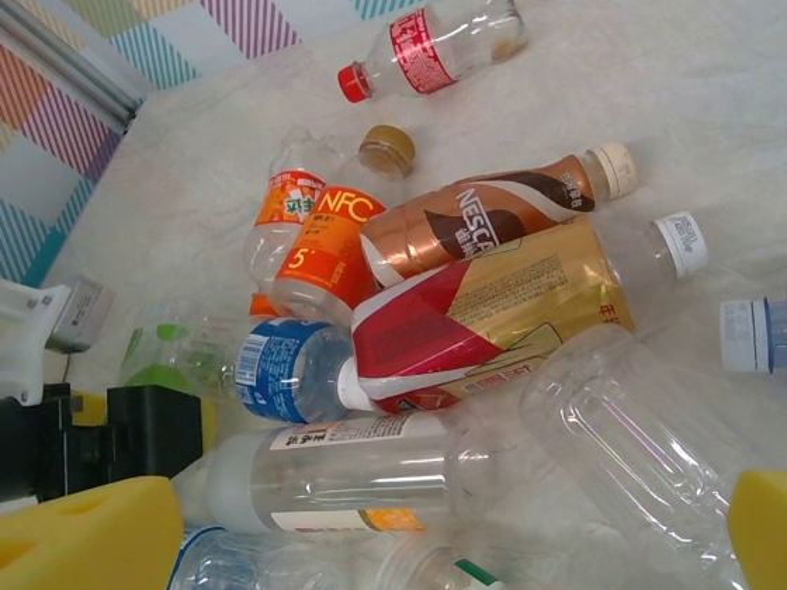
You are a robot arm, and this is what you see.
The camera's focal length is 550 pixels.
### A tool is carried from the white cap located at (745, 319) straight over to the orange NFC bottle located at (323, 281). Does it head right or left in the picture?
left

### Which way, left or right, should the view swing so the shot moves off the white cap located at (745, 319) and onto the orange NFC bottle located at (323, 281)?
left

### For which would a laser rangefinder at the camera measure a longer light flight time: the orange NFC bottle located at (323, 281) or the white cap located at (745, 319)?
the orange NFC bottle

